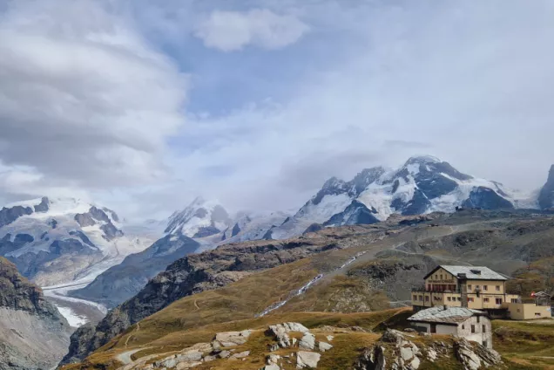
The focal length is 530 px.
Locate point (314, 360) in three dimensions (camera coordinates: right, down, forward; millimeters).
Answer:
(5492, 26037, 79000)

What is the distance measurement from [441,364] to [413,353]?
3.75 meters

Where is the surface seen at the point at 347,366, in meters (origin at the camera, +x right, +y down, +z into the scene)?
(9.92, 25.71, 75.38)

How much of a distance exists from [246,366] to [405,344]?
76.1 feet

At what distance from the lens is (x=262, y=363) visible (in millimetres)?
78625

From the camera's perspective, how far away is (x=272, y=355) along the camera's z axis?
262 feet

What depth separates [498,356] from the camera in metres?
72.9

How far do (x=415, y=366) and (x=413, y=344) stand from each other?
3.64m

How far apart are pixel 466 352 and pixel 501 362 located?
481 cm

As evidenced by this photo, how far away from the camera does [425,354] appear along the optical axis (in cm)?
7231

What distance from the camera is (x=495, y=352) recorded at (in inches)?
2884

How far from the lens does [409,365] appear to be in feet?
231

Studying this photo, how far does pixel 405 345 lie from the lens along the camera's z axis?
2879 inches

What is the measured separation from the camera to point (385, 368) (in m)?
70.4

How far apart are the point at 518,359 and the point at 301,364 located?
30949mm

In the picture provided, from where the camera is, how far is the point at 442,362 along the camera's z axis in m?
71.2

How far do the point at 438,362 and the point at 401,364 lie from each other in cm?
505

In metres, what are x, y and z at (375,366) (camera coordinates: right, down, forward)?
(13.52, 24.71, 72.81)
